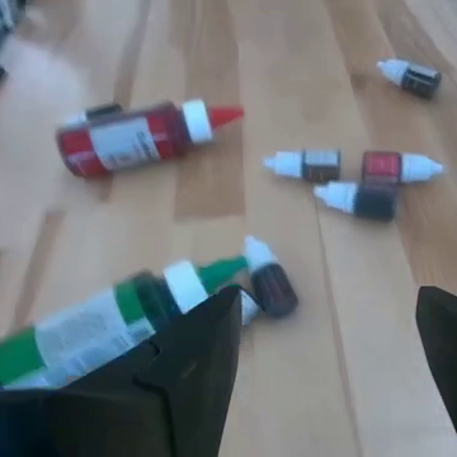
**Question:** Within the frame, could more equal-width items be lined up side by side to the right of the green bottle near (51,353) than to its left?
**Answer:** Yes

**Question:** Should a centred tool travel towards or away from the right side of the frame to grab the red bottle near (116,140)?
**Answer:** Away from

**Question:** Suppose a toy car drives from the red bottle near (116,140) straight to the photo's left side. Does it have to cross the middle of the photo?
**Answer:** No

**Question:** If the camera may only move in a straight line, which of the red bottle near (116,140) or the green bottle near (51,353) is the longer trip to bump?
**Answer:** The red bottle

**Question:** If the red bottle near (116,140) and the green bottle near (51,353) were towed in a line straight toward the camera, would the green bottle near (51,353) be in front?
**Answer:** Yes

